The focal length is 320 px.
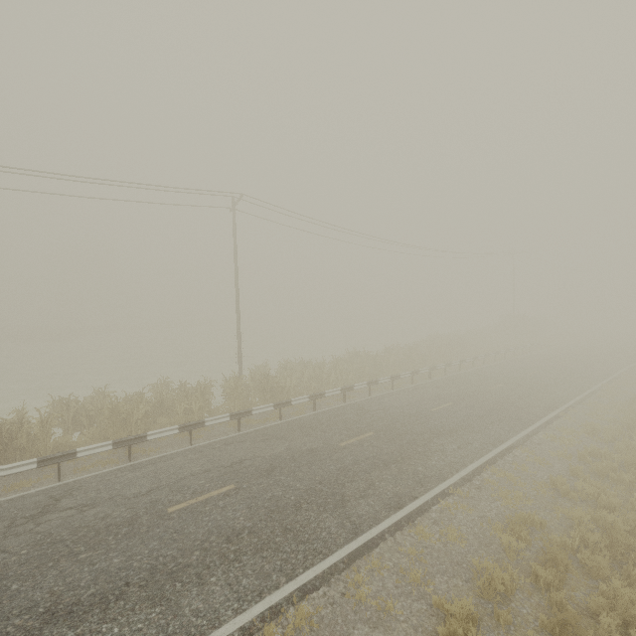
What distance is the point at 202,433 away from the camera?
1349 cm

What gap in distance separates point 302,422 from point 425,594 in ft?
27.8

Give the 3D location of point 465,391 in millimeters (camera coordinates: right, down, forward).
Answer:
(8578, 4246, 18484)

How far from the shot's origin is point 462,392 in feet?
60.0

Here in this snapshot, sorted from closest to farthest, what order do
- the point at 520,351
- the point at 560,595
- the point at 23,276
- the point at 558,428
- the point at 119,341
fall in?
the point at 560,595 → the point at 558,428 → the point at 520,351 → the point at 119,341 → the point at 23,276

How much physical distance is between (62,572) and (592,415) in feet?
66.1

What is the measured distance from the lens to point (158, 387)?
15711 mm

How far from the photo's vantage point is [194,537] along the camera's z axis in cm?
718

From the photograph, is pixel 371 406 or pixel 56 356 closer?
pixel 371 406

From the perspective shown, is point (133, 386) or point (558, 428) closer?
point (558, 428)

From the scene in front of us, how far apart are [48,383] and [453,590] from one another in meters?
30.5

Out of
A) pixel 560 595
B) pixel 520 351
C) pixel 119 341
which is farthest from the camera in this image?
pixel 119 341

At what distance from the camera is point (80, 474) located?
10.3 meters

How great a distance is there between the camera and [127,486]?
9227 millimetres

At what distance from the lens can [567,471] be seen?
10297 millimetres

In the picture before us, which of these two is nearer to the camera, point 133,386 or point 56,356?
point 133,386

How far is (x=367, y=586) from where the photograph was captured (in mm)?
6207

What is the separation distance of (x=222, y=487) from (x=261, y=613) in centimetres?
395

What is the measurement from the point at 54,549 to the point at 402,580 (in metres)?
7.40
